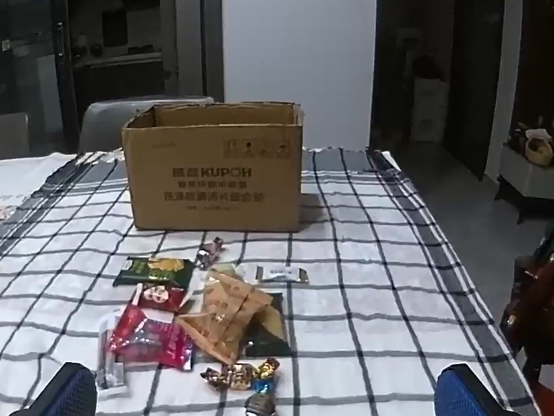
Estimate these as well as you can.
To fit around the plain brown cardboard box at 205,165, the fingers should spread 9.0 in.
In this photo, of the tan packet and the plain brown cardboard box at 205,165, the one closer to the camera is the tan packet.
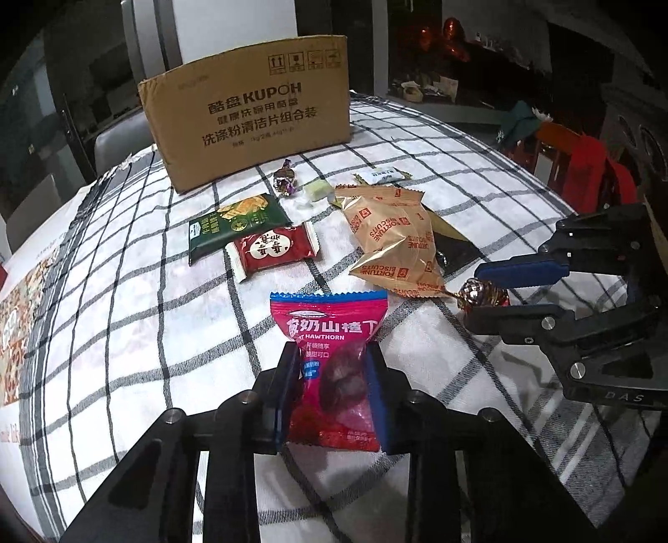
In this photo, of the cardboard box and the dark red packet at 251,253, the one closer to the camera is the dark red packet.
